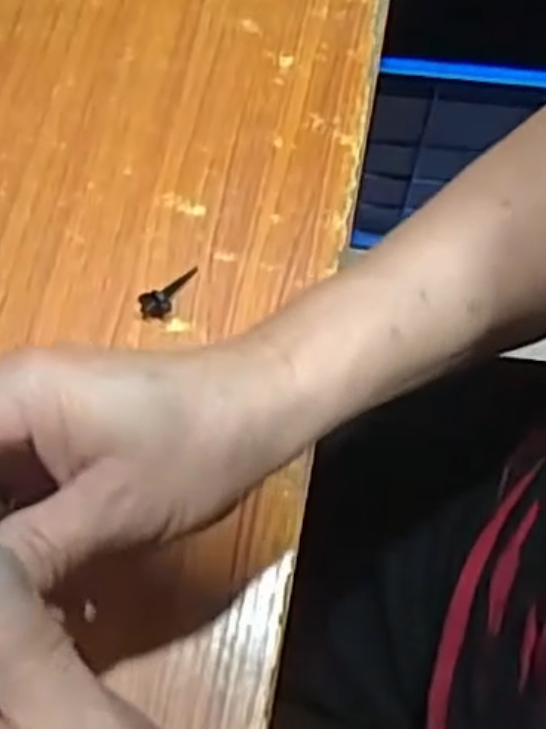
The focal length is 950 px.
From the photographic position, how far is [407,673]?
0.467m

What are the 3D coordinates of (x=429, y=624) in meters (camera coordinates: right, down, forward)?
(0.073, 0.122, 0.462)

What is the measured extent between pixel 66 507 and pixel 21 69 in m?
0.260

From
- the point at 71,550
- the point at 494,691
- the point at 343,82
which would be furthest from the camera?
the point at 343,82

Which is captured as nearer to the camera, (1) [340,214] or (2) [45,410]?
(2) [45,410]

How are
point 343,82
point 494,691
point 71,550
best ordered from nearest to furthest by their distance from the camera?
point 71,550, point 494,691, point 343,82

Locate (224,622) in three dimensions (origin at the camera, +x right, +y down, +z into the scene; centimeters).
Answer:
(-1.8, 9.2, 34.4)

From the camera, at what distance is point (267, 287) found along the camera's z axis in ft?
1.308

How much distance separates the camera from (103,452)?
26.4 centimetres

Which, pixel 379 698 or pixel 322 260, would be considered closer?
pixel 322 260

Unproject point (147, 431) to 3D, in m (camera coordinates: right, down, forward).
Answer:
(-0.035, 0.019, 0.267)

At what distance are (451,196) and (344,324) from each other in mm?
71

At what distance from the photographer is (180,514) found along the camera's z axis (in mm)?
273

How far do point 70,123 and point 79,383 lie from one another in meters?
0.205

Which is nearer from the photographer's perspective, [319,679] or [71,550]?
[71,550]

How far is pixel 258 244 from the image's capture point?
0.408 m

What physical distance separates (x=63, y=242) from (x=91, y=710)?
0.232m

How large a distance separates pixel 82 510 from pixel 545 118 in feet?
0.723

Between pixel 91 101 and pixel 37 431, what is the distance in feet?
0.739

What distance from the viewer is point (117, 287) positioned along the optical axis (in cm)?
40.0

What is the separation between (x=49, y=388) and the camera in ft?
0.872

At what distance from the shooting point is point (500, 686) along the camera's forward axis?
1.277 feet

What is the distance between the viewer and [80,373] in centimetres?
26.9
